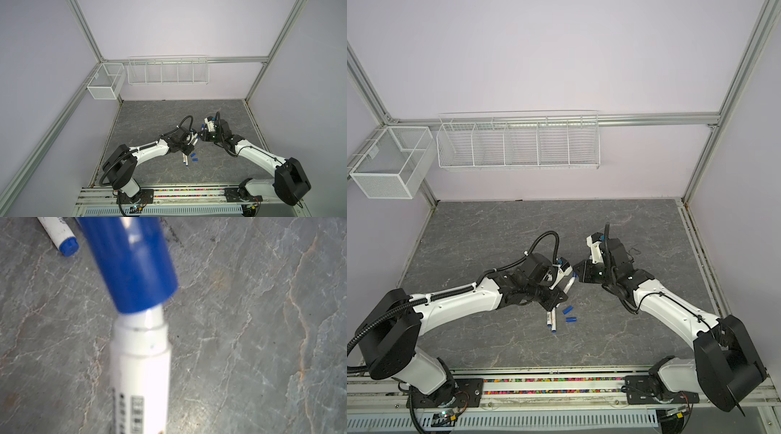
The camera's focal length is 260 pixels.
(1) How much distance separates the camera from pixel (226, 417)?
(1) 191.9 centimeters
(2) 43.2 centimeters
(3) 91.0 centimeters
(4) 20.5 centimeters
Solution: (4)
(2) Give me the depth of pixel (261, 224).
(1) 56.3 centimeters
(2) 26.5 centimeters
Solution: (2)
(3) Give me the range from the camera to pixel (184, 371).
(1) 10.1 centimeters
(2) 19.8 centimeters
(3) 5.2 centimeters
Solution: (2)
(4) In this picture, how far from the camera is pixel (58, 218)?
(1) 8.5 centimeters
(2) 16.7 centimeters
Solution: (2)
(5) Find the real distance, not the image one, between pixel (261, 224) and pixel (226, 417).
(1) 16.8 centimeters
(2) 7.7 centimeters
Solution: (1)
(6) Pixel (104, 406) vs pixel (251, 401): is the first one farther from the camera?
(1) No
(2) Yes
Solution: (1)
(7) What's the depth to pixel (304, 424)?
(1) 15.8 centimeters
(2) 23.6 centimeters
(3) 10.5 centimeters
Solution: (2)
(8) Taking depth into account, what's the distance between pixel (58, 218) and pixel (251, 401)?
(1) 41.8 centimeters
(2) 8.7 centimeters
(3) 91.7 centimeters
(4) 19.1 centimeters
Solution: (4)
